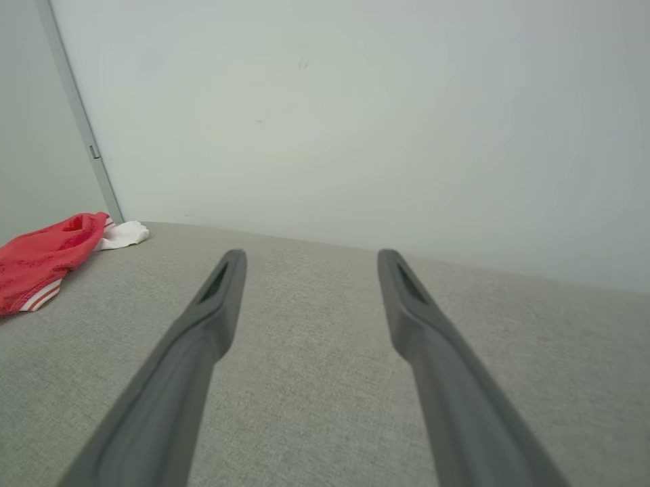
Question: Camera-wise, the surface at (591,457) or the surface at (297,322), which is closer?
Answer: surface at (591,457)

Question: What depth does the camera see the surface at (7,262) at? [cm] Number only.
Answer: 37.9

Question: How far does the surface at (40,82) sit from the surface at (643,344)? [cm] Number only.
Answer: 113.5

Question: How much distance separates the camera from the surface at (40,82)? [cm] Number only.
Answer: 71.1

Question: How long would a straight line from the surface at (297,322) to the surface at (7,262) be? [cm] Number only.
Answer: 38.2

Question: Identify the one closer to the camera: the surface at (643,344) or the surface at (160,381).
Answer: surface at (160,381)

